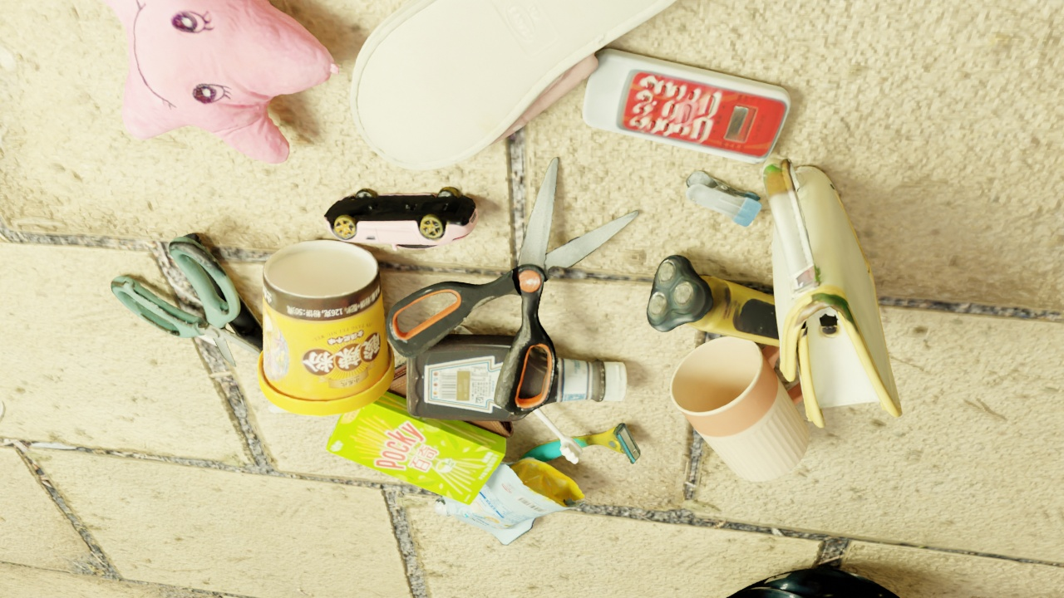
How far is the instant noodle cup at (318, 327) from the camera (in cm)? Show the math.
Edge pixels: (325, 240), (325, 415)
Real size across the line of sight ≈ 15.1 cm
Size in pixels = 415 − 240 = 175 px
Focal length ≈ 760 px
Distance from the camera = focal length × real size / size in pixels = 760 × 15.1 / 175 = 65.6 cm
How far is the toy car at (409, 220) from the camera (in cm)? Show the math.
Edge pixels: (326, 220), (476, 217)
Real size across the line of sight ≈ 11.9 cm
Size in pixels = √((476 − 326)² + (220 − 217)²) = 150 px
Distance from the camera = focal length × real size / size in pixels = 760 × 11.9 / 150 = 60.3 cm
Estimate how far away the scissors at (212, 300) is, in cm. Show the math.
Edge pixels: (175, 238), (259, 351)
Real size across the line of sight ≈ 12.9 cm
Size in pixels = √((259 − 175)² + (351 − 238)²) = 141 px
Distance from the camera = focal length × real size / size in pixels = 760 × 12.9 / 141 = 69.5 cm
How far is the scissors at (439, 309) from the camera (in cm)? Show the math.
Edge pixels: (554, 158), (554, 402)
Real size across the line of sight ≈ 19.7 cm
Size in pixels = 402 − 158 = 244 px
Distance from the camera = focal length × real size / size in pixels = 760 × 19.7 / 244 = 61.4 cm
